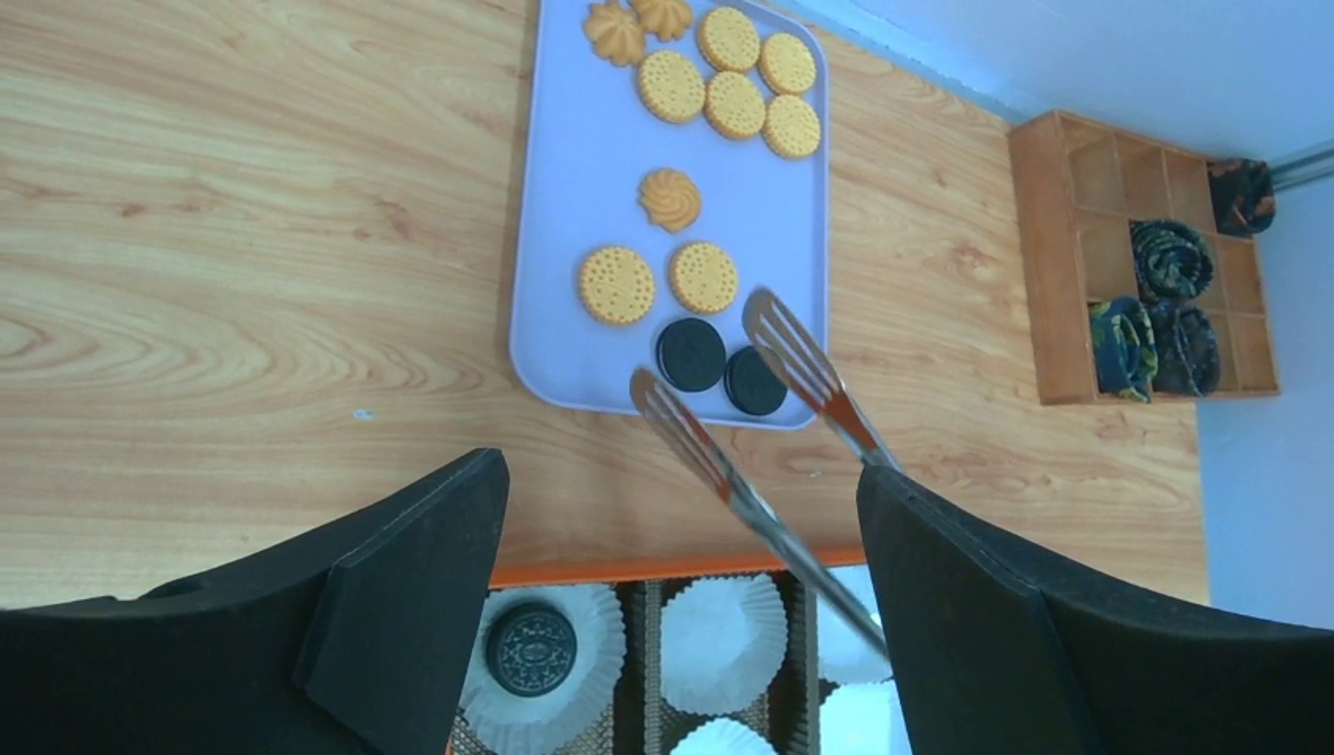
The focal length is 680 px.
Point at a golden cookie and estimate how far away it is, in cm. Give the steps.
Location: (707, 282)
Edges: (677, 252), (729, 304)
Apparent size = sqrt((729 - 677)^2 + (304 - 252)^2) = 74 px
Physical size ≈ 4.8 cm
Depth = focal length * physical size / apparent size = 680 * 4.8 / 74 = 44.1 cm
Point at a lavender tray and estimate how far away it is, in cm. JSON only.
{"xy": [600, 142], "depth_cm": 42.5}
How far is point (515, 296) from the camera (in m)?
0.379
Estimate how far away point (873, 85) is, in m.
0.555
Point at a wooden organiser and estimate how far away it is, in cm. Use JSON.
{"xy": [1100, 176], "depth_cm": 64.4}
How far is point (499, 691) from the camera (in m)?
0.343
